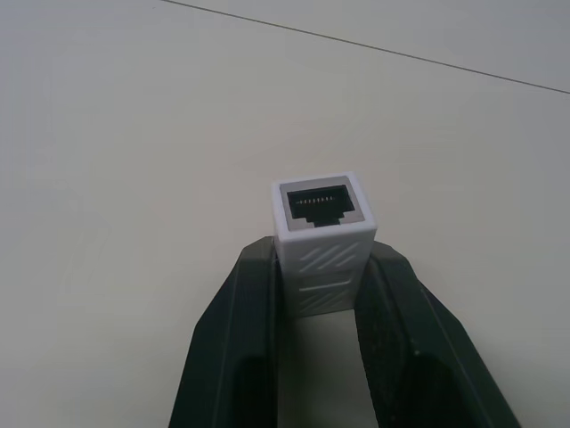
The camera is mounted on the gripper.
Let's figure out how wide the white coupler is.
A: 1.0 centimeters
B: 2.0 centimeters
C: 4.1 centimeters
B: 2.0 centimeters

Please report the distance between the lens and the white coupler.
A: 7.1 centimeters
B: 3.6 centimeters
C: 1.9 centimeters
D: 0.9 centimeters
A: 7.1 centimeters

